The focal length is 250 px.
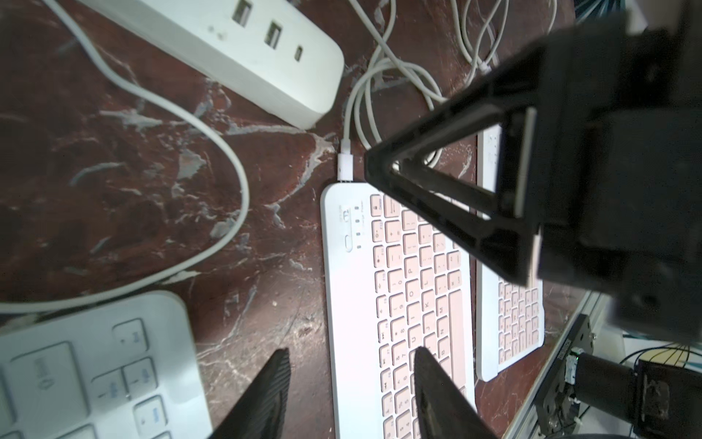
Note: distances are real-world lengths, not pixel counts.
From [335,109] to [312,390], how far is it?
0.542 feet

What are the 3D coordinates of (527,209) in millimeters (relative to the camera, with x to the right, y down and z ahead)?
(51, -2, 70)

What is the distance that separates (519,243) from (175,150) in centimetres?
14.3

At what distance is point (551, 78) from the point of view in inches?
2.41

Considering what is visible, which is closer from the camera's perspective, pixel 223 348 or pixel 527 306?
pixel 223 348

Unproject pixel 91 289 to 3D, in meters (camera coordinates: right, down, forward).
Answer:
(-0.104, 0.027, 0.098)

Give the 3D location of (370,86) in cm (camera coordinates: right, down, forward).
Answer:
(1.4, -8.4, 16.6)

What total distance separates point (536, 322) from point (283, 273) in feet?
1.120

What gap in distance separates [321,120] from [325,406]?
17.0 centimetres

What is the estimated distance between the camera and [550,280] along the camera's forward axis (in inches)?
3.07

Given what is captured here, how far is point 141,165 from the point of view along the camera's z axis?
10.7cm

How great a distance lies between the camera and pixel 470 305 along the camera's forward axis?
0.775 ft

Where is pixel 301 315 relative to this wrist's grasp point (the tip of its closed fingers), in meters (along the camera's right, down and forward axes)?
(-0.029, 0.004, 0.052)

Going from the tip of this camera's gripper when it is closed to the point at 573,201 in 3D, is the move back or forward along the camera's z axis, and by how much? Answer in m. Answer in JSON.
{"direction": "back", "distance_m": 0.032}

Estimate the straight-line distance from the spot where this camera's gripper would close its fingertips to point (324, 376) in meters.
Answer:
0.075

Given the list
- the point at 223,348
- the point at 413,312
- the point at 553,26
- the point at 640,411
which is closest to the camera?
the point at 223,348

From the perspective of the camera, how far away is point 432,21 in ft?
0.701

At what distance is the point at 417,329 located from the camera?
19.4cm

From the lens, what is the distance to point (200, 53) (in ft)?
0.350

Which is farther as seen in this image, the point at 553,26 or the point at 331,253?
the point at 553,26

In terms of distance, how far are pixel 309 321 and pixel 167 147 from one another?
11.3 centimetres

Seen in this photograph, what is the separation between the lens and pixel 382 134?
0.182 meters

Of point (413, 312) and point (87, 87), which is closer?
point (87, 87)

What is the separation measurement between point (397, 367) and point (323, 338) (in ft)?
0.225

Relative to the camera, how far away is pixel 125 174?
104 millimetres

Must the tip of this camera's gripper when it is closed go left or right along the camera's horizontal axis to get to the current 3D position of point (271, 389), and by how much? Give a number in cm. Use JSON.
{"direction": "left", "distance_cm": 2.4}

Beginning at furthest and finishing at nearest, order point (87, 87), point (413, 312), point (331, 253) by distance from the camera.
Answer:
1. point (413, 312)
2. point (331, 253)
3. point (87, 87)
